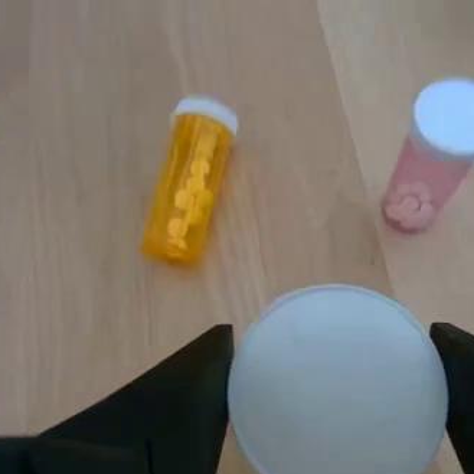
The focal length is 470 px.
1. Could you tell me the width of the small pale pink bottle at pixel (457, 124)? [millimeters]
approximately 22 mm
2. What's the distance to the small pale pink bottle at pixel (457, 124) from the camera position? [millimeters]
approximately 133 mm
